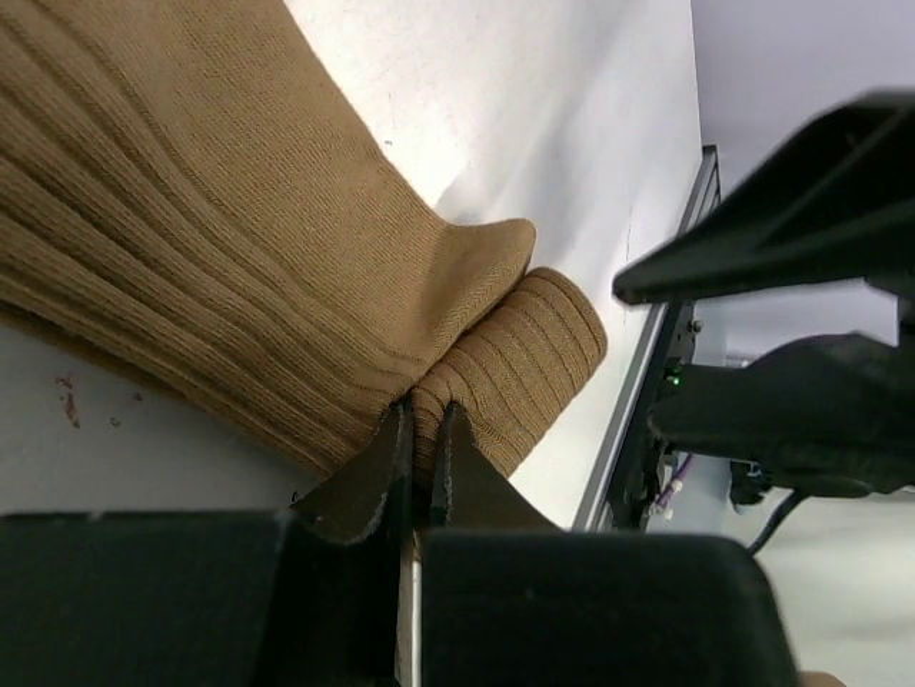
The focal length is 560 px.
Toward the roll near (522,365): must the sock near (200,215) shift left or right in the frame? -> Right.
to bring the roll near (522,365) to the sock near (200,215), closer to camera or farther from camera? -> Closer.
In the displayed image, does the roll near (522,365) lie down or up relative to the sock near (200,215)? -> Down.
